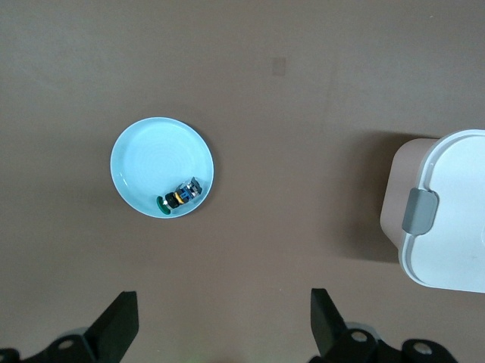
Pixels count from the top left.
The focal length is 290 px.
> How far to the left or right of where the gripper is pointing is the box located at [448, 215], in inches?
Right by 11.8 in
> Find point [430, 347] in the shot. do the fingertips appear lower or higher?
Higher
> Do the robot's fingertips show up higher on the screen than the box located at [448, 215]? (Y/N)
N
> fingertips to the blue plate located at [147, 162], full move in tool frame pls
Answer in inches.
Left by 6.7 in, up by 2.7 in and forward by 15.1 in
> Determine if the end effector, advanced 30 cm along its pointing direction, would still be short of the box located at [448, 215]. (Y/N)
N
